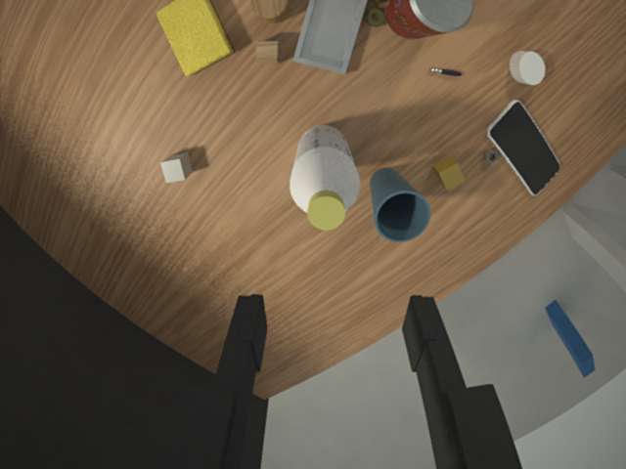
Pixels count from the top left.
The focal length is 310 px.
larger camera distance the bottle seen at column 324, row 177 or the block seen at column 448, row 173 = block
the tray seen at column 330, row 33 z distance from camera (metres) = 0.331
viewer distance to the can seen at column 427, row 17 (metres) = 0.222
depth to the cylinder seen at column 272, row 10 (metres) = 0.278
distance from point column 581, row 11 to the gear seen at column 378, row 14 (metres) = 0.352
